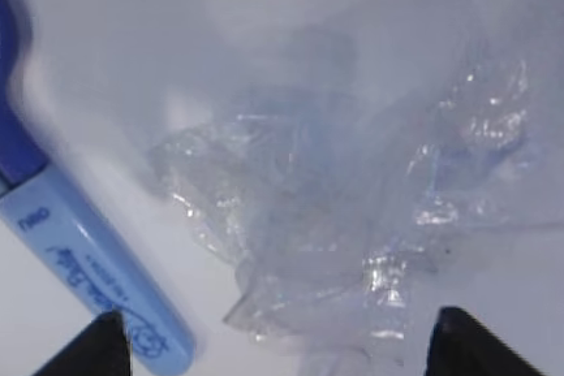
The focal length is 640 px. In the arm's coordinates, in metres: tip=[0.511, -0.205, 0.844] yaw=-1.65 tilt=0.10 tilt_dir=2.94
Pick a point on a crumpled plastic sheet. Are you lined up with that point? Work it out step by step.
Crumpled plastic sheet: at (344, 259)
Where the gripper would land: (273, 196)
Error right in the picture: about 0.020 m
Error up in the picture: about -0.019 m
Picture right, in the arm's axes = (cos(yaw), sin(yaw)) = (cos(-1.65), sin(-1.65)) = (-0.079, -0.997)
Picture up, in the arm's axes = (-sin(yaw), cos(yaw)) = (0.997, -0.079)
Move = error right * picture right + error up * picture up = 0.020 * (-0.079, -0.997) + (-0.019) * (0.997, -0.079) = (-0.021, -0.018) m
Goal = tip + move = (0.511, -0.205) + (-0.021, -0.018) = (0.490, -0.223) m
Distance to move = sqrt((-0.021)^2 + (-0.018)^2) = 0.028 m
Lined up (within 0.02 m)? 0.028 >= 0.02, so no
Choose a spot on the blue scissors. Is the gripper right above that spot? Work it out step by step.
Blue scissors: at (20, 194)
Where the gripper would land: (273, 196)
Error right in the picture: about -0.061 m
Error up in the picture: about 0.004 m
Picture right, in the arm's axes = (cos(yaw), sin(yaw)) = (cos(-1.65), sin(-1.65)) = (-0.079, -0.997)
Picture up, in the arm's axes = (-sin(yaw), cos(yaw)) = (0.997, -0.079)
Move = error right * picture right + error up * picture up = -0.061 * (-0.079, -0.997) + 0.004 * (0.997, -0.079) = (0.009, 0.061) m
Goal = tip + move = (0.511, -0.205) + (0.009, 0.061) = (0.520, -0.144) m
Distance to move = sqrt(0.009^2 + 0.061^2) = 0.062 m
Lined up (within 0.02 m)? 0.062 >= 0.02, so no
